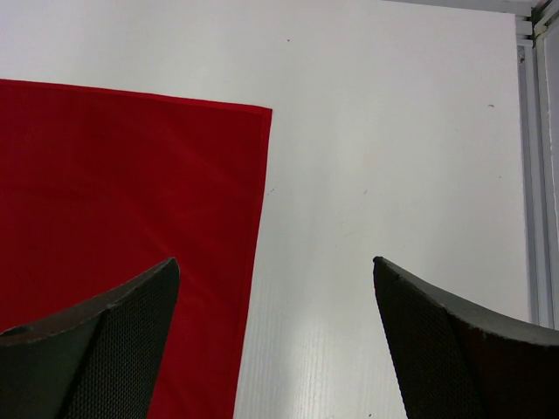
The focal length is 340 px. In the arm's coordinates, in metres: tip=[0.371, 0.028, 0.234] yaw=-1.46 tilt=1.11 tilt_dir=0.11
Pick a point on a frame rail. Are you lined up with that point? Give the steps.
Frame rail: at (534, 175)
Spot straight below the gripper: (275, 279)
Offset right in the picture ≈ 0.305 m
Offset up in the picture ≈ 0.118 m
Picture right, in the arm's axes = (cos(yaw), sin(yaw)) = (cos(-1.46), sin(-1.46)) = (0.111, -0.994)
Picture up, in the arm's axes = (-sin(yaw), cos(yaw)) = (0.994, 0.111)
Move = offset right × picture right + offset up × picture up = 0.305 × (0.111, -0.994) + 0.118 × (0.994, 0.111) = (0.151, -0.290) m
Goal = tip + move = (0.371, 0.028) + (0.151, -0.290) = (0.522, -0.262) m
Distance to move = √(0.151² + (-0.290)²) = 0.327 m
Lined up (within 0.02 m)? 0.327 ≥ 0.02, so no
